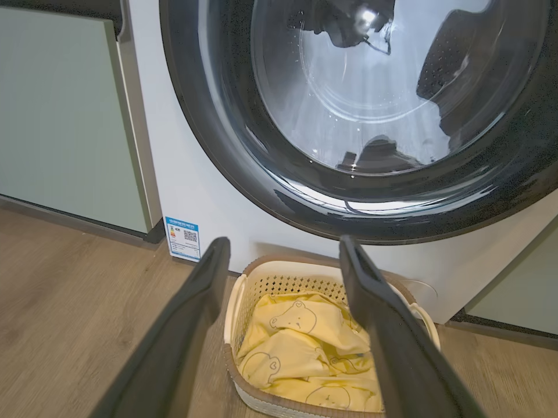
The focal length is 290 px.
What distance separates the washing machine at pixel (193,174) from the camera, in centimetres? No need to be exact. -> roughly 46 centimetres
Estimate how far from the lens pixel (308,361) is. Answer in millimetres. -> roughly 377 millimetres
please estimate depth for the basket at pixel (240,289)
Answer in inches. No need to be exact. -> roughly 18 inches
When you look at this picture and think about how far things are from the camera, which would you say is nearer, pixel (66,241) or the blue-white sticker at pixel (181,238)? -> the blue-white sticker at pixel (181,238)
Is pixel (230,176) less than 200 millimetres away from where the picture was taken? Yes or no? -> no
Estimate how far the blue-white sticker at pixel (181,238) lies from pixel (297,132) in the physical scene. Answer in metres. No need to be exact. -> roughly 0.34 metres
